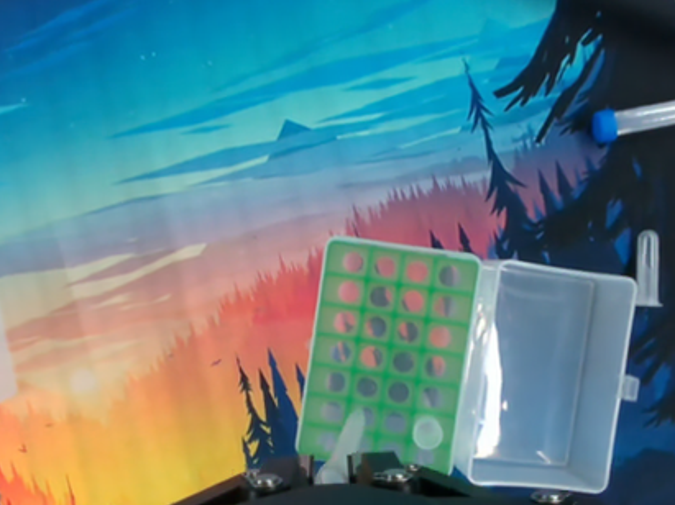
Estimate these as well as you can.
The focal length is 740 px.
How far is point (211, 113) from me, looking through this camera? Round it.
Along the camera's viewing axis, point (211, 113) is 55 cm out.
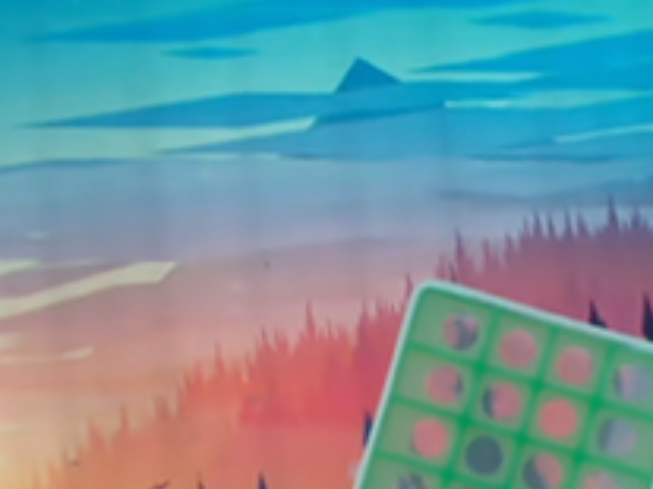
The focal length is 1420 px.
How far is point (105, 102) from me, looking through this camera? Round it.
Along the camera's viewing axis, point (105, 102) is 58 cm out.
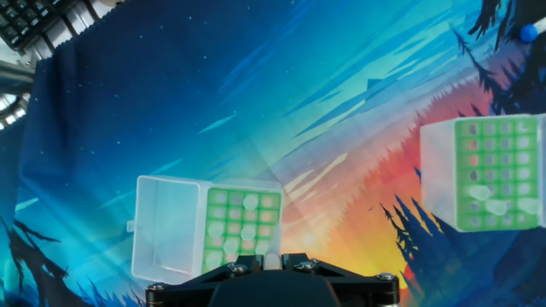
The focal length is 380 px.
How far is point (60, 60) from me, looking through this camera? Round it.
Along the camera's viewing axis, point (60, 60) is 56 cm out.
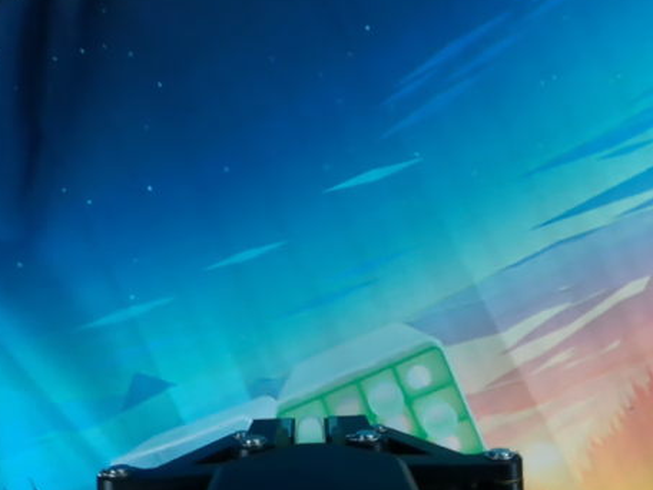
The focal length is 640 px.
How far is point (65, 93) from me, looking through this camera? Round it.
Along the camera's viewing axis, point (65, 93) is 43 cm out.
